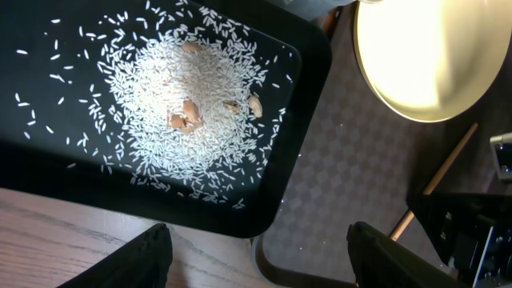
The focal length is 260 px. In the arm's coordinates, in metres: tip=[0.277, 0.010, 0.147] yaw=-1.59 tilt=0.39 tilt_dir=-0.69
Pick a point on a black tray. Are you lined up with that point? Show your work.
Black tray: at (36, 158)
Going straight down, the gripper lands at: (215, 155)
Error right in the picture ≈ -0.146 m
Error up in the picture ≈ 0.001 m
Picture right, in the arm's axes = (cos(yaw), sin(yaw)) = (cos(-1.59), sin(-1.59)) = (-0.019, -1.000)
Picture up, in the arm's axes = (-sin(yaw), cos(yaw)) = (1.000, -0.019)
Move = error right · picture right + error up · picture up = -0.146 · (-0.019, -1.000) + 0.001 · (1.000, -0.019) = (0.004, 0.146) m
Goal = tip + move = (0.277, 0.010) + (0.004, 0.146) = (0.281, 0.156) m
Length of the move = √(0.004² + 0.146²) = 0.146 m
Lined up (within 0.02 m)? 0.146 ≥ 0.02, so no
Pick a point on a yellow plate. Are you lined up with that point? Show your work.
Yellow plate: at (430, 43)
Going straight down, the gripper lands at: (215, 155)
Error right in the picture ≈ 0.229 m
Error up in the picture ≈ 0.115 m
Picture right, in the arm's axes = (cos(yaw), sin(yaw)) = (cos(-1.59), sin(-1.59)) = (-0.019, -1.000)
Picture up, in the arm's axes = (-sin(yaw), cos(yaw)) = (1.000, -0.019)
Move = error right · picture right + error up · picture up = 0.229 · (-0.019, -1.000) + 0.115 · (1.000, -0.019) = (0.111, -0.231) m
Goal = tip + move = (0.277, 0.010) + (0.111, -0.231) = (0.388, -0.221) m
Length of the move = √(0.111² + (-0.231)²) = 0.256 m
Lined up (within 0.02 m)? 0.256 ≥ 0.02, so no
